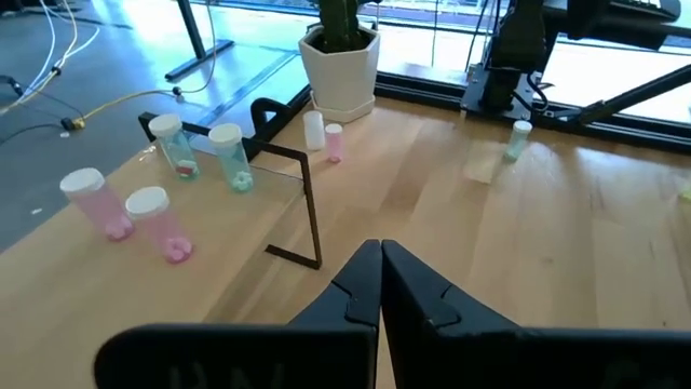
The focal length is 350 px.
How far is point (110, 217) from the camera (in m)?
0.285
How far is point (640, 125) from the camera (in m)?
0.612
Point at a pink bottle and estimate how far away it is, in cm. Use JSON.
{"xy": [84, 188], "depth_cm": 26.0}
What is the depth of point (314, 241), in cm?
40.8
